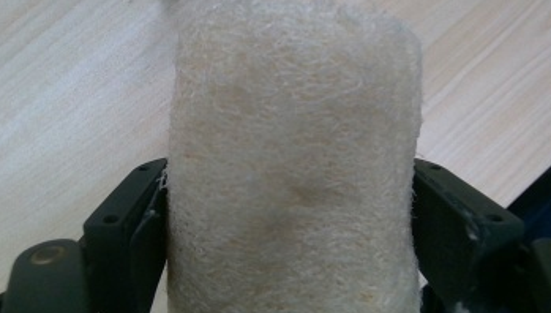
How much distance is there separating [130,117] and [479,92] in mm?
186

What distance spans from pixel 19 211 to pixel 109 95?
62mm

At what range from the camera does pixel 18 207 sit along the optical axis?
13.8cm

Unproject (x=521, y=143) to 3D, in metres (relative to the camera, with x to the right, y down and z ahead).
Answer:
(0.145, -0.008, 0.212)

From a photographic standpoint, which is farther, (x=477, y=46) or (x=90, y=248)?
(x=477, y=46)

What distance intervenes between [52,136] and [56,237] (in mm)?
45

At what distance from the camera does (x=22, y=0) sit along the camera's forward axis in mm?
130

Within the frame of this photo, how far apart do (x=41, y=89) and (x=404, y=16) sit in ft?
0.57

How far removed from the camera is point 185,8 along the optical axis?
14.8 centimetres

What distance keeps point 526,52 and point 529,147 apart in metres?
0.06

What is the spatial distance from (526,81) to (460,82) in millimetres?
46

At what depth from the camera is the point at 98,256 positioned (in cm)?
6.4

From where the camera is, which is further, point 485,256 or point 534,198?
point 534,198

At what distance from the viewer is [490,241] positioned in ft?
0.22

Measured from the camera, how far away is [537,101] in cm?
21.1

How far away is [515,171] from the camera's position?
0.21 metres

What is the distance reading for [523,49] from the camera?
0.20 m

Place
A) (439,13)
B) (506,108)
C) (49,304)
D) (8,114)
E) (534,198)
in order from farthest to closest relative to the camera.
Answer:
1. (534,198)
2. (506,108)
3. (439,13)
4. (8,114)
5. (49,304)

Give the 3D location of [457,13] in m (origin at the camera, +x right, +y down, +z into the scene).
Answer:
(0.096, -0.076, 0.188)

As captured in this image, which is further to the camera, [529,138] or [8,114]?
[529,138]

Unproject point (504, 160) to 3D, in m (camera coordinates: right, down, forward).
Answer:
(0.134, 0.002, 0.210)

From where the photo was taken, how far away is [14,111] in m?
0.13

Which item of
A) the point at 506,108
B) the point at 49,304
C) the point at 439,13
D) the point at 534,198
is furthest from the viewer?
the point at 534,198
